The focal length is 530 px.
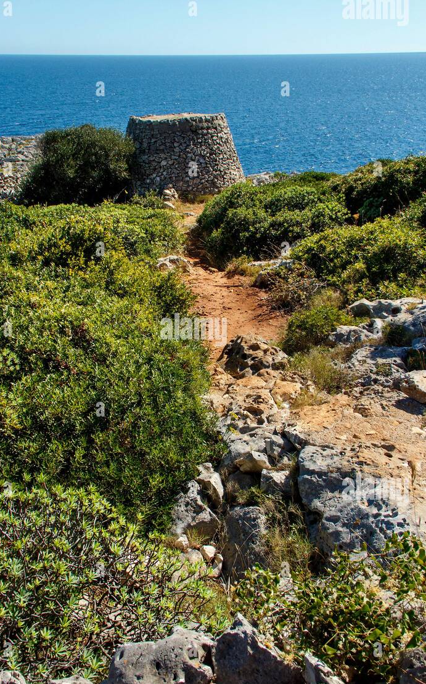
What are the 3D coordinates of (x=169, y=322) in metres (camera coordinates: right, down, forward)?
(-0.76, -0.34, 9.11)

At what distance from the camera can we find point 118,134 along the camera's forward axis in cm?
2452

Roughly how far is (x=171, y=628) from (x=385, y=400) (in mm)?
4259

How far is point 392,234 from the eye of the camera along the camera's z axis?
456 inches

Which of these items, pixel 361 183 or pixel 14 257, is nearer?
pixel 14 257

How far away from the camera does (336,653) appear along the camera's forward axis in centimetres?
292

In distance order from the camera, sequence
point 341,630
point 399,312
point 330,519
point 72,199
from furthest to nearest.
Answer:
point 72,199 → point 399,312 → point 330,519 → point 341,630

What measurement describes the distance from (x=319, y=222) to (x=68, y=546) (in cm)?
1286

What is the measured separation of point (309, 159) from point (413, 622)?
197 ft

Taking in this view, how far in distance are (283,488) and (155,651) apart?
282 cm

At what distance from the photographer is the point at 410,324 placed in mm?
8360

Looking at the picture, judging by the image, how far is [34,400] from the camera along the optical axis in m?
5.36

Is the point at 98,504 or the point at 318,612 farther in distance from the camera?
the point at 98,504

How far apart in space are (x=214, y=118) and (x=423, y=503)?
23.6 meters

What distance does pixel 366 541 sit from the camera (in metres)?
4.64

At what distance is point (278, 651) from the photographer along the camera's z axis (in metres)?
3.00

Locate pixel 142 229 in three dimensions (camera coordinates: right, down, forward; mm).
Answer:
(-1853, -2954, 13870)

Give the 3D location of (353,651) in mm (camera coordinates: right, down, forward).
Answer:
(805, 1773, 2993)

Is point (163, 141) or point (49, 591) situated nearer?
point (49, 591)

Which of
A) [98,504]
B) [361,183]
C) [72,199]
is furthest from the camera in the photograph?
[72,199]

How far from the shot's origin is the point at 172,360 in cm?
706

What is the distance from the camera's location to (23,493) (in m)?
3.86

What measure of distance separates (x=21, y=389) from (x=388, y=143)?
75409 millimetres
